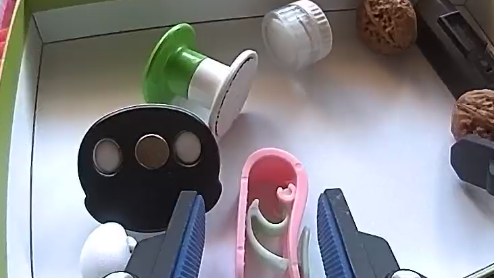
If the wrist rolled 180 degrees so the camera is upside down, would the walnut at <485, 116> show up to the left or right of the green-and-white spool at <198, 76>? Left
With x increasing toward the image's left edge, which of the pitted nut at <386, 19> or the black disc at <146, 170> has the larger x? The black disc
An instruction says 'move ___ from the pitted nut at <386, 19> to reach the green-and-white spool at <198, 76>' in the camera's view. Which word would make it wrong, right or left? Right
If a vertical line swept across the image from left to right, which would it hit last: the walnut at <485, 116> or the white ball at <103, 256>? The walnut
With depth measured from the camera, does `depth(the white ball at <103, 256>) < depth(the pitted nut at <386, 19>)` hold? Yes
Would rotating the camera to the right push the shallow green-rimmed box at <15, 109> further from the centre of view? Yes
